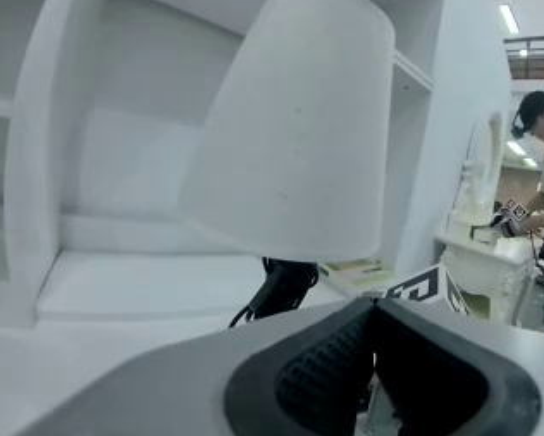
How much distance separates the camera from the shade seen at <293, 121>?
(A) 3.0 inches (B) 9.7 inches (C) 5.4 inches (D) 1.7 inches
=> C
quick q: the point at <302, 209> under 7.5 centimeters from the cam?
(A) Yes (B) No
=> B
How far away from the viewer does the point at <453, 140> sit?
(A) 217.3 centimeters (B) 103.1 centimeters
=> B
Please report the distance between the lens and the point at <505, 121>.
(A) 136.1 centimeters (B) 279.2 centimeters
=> A
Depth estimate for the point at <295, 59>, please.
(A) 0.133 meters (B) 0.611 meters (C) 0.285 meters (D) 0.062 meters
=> A
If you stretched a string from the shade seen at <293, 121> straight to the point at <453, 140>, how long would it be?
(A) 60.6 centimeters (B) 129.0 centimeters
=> B
